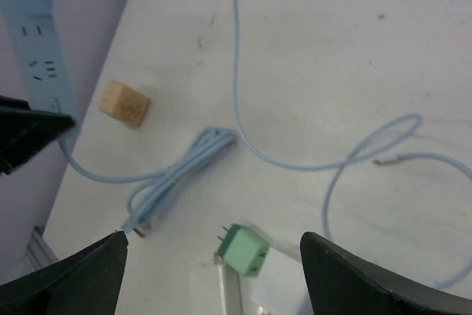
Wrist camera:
Which direction, right or left, in the image should the plug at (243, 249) be carried to place it onto the small tan block at (123, 103)?
left

Would the small tan block at (123, 103) have to shift right in the image to move horizontally toward the plug?
yes

Measuring in pixels up from the bottom edge of the photo, is the small tan block at (123, 103) at a lesser height than the plug?
no

If a background remover erased everything farther away than the nearer of the plug and the small tan block at (123, 103), would the plug survive?
yes

To focus on the plug instead of the small tan block at (123, 103), should a photographer set the lens nearer or farther?
nearer

